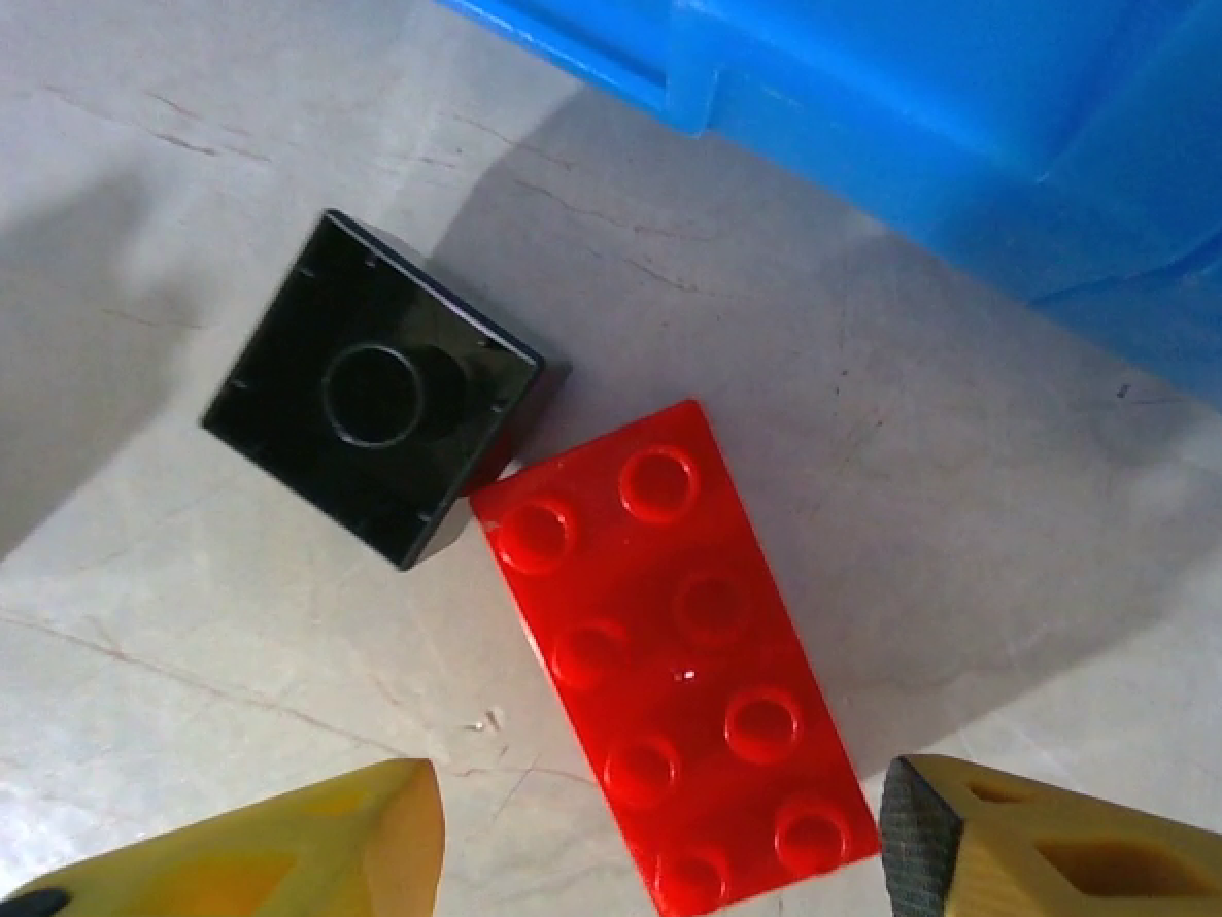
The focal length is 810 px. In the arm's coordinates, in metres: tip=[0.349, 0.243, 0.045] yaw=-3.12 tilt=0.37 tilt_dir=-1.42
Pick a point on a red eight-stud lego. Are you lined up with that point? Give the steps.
Red eight-stud lego: at (691, 691)
Spot straight below the gripper: (665, 771)
Gap right in the picture ≈ 0.003 m
Gap up in the picture ≈ 0.010 m
Picture right, in the arm's axes = (cos(yaw), sin(yaw)) = (cos(-3.12), sin(-3.12)) = (-1.000, -0.022)
Picture up, in the arm's axes = (-sin(yaw), cos(yaw)) = (0.022, -1.000)
Move = gap right × picture right + gap up × picture up = 0.003 × (-1.000, -0.022) + 0.010 × (0.022, -1.000) = (-0.003, -0.010) m
Target = tip + move = (0.349, 0.243) + (-0.003, -0.010) = (0.346, 0.233) m
Distance to move = √((-0.003)² + (-0.010)²) = 0.010 m
Lined up (within 0.02 m)? 0.010 < 0.02, so yes
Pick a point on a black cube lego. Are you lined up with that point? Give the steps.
Black cube lego: at (382, 413)
Spot straight below the gripper: (665, 771)
Gap right in the picture ≈ -0.034 m
Gap up in the picture ≈ 0.046 m
Picture right, in the arm's axes = (cos(yaw), sin(yaw)) = (cos(-3.12), sin(-3.12)) = (-1.000, -0.022)
Picture up, in the arm's axes = (-sin(yaw), cos(yaw)) = (0.022, -1.000)
Move = gap right × picture right + gap up × picture up = -0.034 × (-1.000, -0.022) + 0.046 × (0.022, -1.000) = (0.035, -0.045) m
Target = tip + move = (0.349, 0.243) + (0.035, -0.045) = (0.384, 0.198) m
Distance to move = √(0.035² + (-0.045)²) = 0.057 m
Lined up (within 0.02 m)? 0.057 ≥ 0.02, so no
